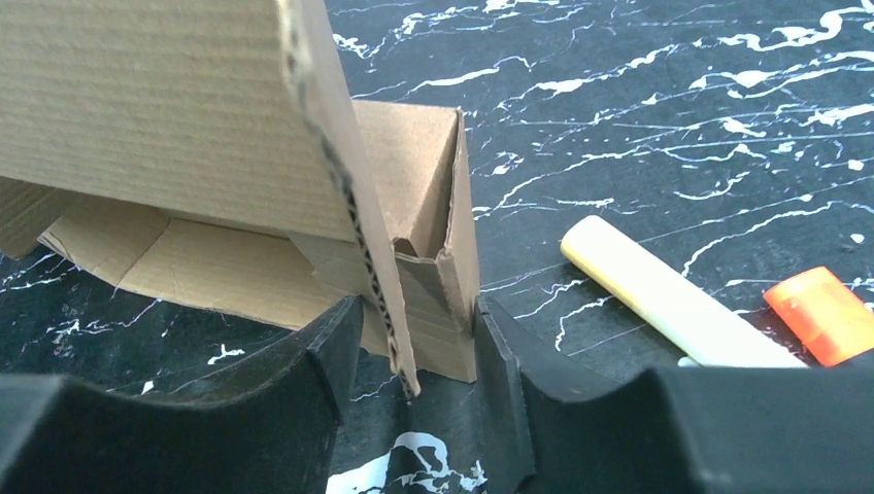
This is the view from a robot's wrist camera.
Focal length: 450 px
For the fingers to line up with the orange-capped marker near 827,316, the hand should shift 0.15 metres right.
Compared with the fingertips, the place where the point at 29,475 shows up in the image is lower.
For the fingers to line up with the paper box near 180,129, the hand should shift 0.04 metres left.
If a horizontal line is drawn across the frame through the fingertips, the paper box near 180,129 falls above it.
